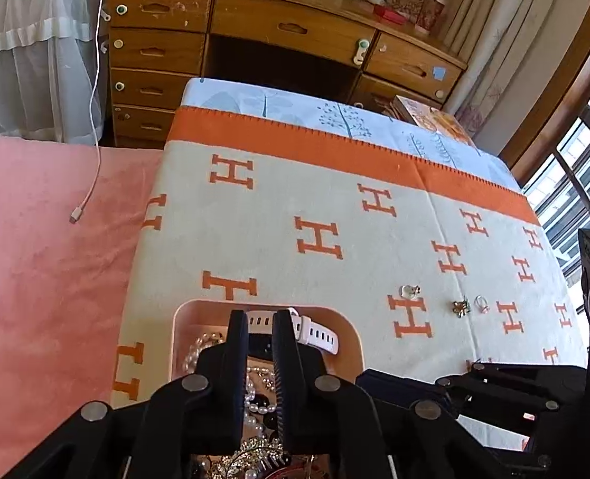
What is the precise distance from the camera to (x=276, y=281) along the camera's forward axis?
0.929 ft

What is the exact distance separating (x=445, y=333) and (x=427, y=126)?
675 mm

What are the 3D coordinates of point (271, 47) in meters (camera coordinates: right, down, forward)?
(-0.058, -0.619, 0.919)

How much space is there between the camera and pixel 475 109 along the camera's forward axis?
3.233 ft

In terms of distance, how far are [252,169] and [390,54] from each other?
82.5cm

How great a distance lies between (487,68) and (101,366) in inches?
50.83

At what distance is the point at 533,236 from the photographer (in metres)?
0.483

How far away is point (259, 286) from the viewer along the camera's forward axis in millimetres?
275

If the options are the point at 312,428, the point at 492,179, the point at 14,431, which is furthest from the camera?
the point at 492,179

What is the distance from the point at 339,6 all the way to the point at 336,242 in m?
0.897

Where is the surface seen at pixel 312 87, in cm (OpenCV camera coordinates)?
(7.1, -52.2, 103.7)

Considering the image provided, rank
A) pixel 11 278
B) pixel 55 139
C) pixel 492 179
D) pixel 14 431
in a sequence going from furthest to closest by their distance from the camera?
pixel 55 139, pixel 492 179, pixel 11 278, pixel 14 431

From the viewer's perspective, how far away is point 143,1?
0.700 metres

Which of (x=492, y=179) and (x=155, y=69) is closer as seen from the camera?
(x=492, y=179)

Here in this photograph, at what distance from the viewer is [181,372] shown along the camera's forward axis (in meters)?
0.206

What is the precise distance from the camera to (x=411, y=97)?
3.312ft

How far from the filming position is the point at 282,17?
803mm

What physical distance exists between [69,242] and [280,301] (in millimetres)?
309

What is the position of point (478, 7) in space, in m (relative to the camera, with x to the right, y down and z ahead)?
(0.674, -0.790, 0.779)

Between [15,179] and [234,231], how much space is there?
1.378 feet

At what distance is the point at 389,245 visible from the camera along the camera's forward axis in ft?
1.148

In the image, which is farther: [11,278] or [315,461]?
[11,278]

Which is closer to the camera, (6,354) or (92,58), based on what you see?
(6,354)
